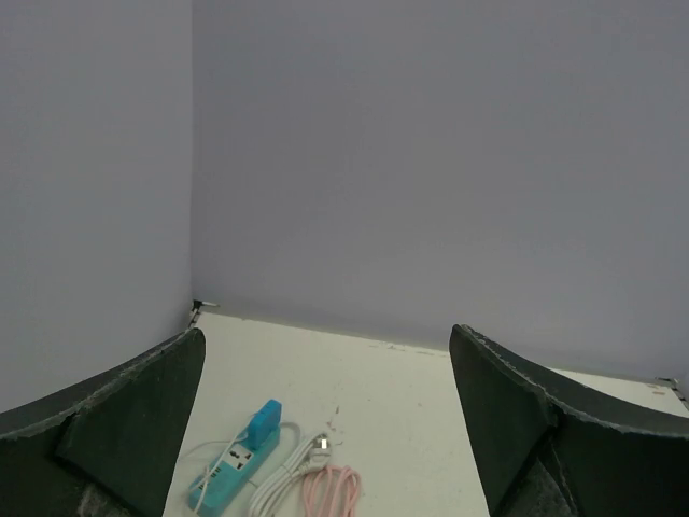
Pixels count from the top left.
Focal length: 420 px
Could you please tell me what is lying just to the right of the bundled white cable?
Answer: A coiled pink cable
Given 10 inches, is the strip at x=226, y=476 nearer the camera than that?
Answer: nope
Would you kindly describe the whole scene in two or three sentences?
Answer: A white surface with a few scuff marks sits against plain grey panels at the back and left. Near the bottom lie a teal power strip with a blue block plugged in, a bundled white cable with a plug, and a coiled pink cable. Two dark gripper fingers reach in from the lower left and lower right.
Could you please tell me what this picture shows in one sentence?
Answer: A gripper's two dark fingers frame a white tabletop holding a teal power strip with a blue plug-in block, a white cable and a pink cable.
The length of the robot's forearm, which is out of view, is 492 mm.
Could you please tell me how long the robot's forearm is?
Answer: The robot's forearm is 492 mm long.
